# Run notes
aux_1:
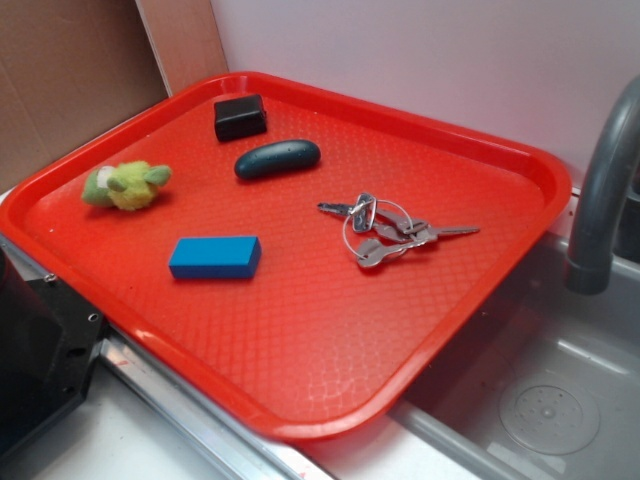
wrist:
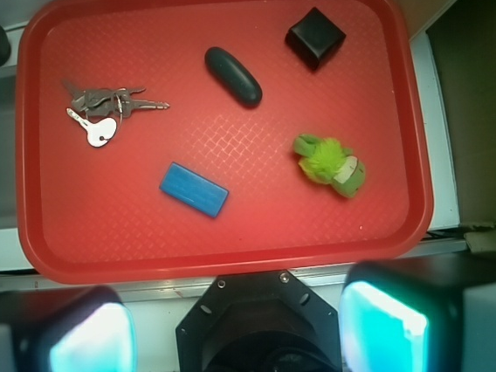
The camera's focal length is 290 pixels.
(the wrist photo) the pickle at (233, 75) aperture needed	2.8 cm
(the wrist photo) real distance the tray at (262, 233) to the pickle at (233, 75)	16.3 cm
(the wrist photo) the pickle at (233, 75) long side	7.6 cm
